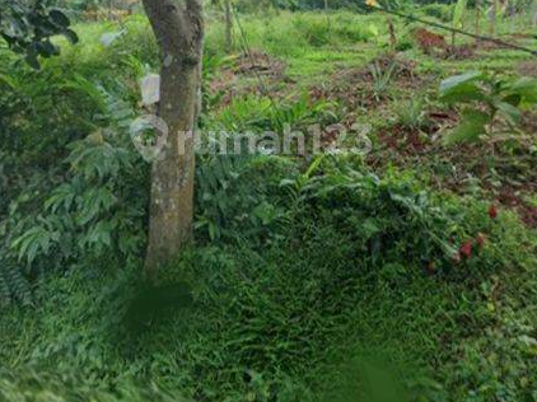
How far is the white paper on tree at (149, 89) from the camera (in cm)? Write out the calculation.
Endpoints: (149, 73), (148, 106)
Actual span ≈ 15.7 cm
Span in pixels = √((149 − 148)² + (106 − 73)²) = 33 px
Focal length ≈ 510 px
Distance = focal length × actual span ÷ span in pixels = 510 × 15.7 ÷ 33 = 242.6 cm
